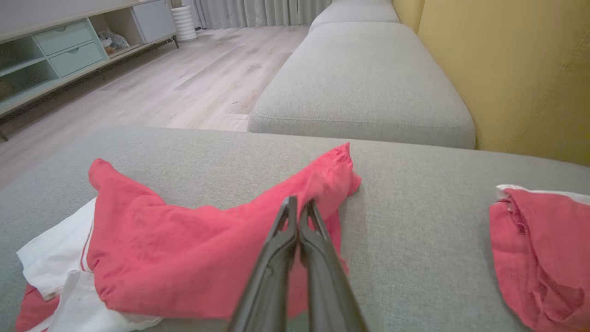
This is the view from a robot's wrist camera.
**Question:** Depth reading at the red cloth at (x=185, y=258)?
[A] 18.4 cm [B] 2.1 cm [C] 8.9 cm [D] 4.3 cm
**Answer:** A

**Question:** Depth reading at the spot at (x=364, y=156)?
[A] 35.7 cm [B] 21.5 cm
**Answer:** A

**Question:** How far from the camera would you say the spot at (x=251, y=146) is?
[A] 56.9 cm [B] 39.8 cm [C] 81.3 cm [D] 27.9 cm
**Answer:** B

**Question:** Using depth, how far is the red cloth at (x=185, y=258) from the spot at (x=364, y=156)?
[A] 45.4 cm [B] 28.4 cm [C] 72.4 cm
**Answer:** B

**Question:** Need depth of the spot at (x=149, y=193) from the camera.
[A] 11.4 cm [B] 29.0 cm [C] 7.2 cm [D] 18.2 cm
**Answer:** B

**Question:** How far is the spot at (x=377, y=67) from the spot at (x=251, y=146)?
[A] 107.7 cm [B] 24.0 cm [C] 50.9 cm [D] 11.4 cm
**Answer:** C

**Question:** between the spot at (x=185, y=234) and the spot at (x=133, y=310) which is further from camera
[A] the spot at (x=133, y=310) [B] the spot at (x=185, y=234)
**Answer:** B

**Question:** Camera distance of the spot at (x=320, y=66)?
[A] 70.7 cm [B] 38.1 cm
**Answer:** A

